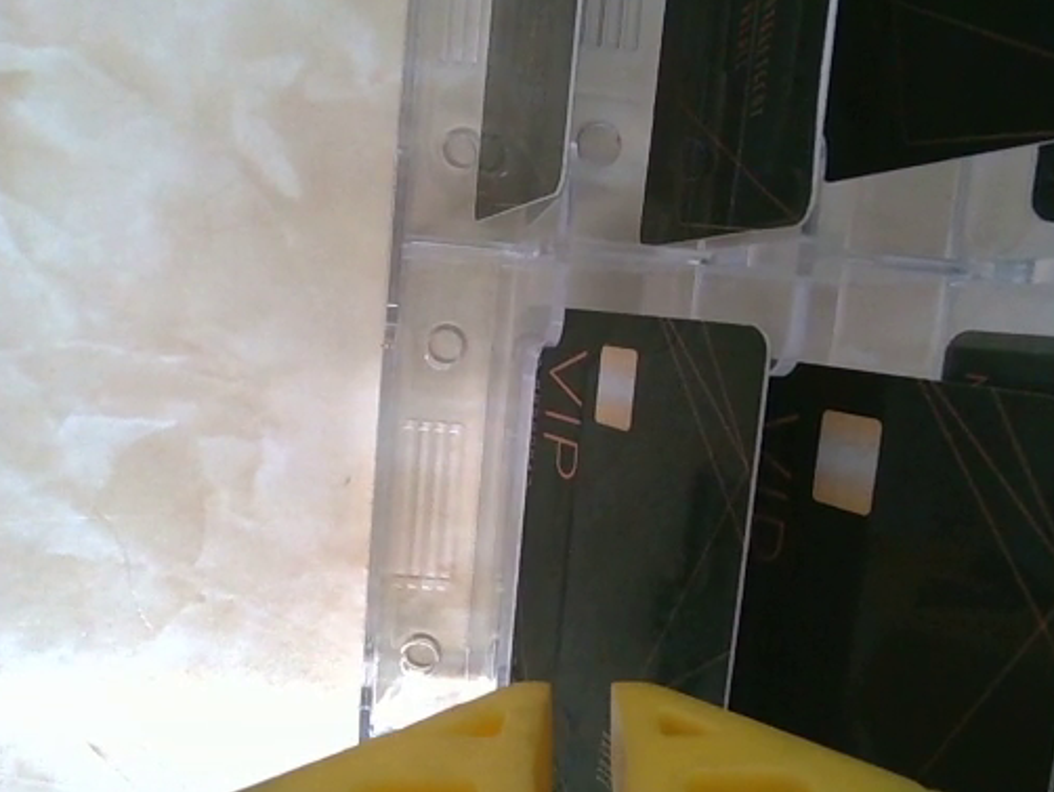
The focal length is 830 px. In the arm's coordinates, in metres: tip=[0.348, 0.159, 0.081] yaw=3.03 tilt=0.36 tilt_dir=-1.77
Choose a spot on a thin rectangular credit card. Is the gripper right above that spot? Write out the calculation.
Thin rectangular credit card: pixel (649, 402)
Going straight down, the gripper lands at: (576, 648)
Gap right in the picture ≈ 0.009 m
Gap up in the picture ≈ 0.035 m
Picture right, in the arm's axes = (cos(yaw), sin(yaw)) = (cos(3.03), sin(3.03)) = (-0.994, 0.111)
Picture up, in the arm's axes = (-sin(yaw), cos(yaw)) = (-0.111, -0.994)
Move = gap right × picture right + gap up × picture up = 0.009 × (-0.994, 0.111) + 0.035 × (-0.111, -0.994) = (-0.013, -0.034) m
Target = tip + move = (0.348, 0.159) + (-0.013, -0.034) = (0.335, 0.125) m
Length of the move = √((-0.013)² + (-0.034)²) = 0.036 m
Lined up (within 0.02 m)? 0.036 ≥ 0.02, so no
